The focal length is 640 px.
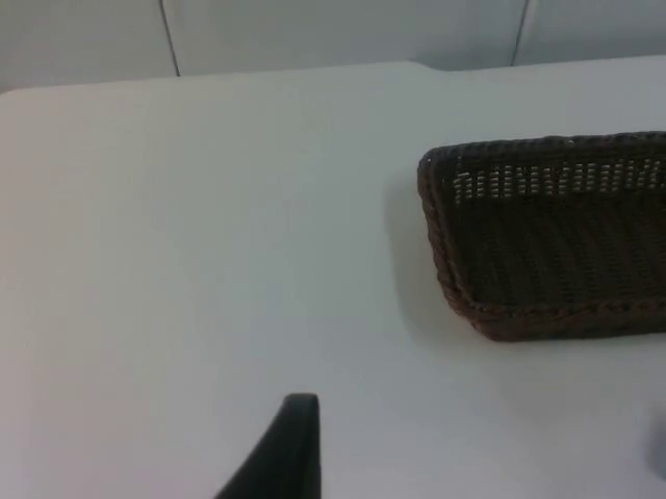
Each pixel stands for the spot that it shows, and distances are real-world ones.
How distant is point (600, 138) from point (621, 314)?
19.4cm

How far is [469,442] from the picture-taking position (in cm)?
46.2

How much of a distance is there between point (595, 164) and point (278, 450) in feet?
1.771

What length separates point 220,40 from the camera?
711 mm

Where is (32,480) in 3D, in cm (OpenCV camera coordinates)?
(-21.0, 15.2, 44.4)

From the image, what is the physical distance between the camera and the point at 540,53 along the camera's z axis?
780 millimetres

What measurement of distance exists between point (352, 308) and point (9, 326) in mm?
279

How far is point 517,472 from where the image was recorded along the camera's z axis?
44.8cm

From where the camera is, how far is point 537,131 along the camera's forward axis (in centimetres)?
67.9

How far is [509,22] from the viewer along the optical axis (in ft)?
2.442

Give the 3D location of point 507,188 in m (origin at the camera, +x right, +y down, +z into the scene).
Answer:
(0.159, -0.068, 0.597)

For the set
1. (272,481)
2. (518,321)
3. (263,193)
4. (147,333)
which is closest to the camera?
(272,481)

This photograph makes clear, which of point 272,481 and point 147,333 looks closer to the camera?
point 272,481

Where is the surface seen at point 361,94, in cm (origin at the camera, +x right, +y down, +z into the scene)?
(2.8, -18.8, 71.9)

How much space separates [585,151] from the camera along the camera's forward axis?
22.75 inches

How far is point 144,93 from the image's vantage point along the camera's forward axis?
0.719 m

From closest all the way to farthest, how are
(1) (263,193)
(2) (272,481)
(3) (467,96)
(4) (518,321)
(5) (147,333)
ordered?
(2) (272,481) → (4) (518,321) → (5) (147,333) → (1) (263,193) → (3) (467,96)

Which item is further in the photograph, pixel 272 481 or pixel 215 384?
pixel 215 384

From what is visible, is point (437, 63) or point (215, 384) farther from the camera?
point (437, 63)

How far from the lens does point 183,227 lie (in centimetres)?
59.2

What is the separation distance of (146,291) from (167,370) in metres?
0.082

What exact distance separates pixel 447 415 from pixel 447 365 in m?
0.042

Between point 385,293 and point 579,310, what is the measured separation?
158mm
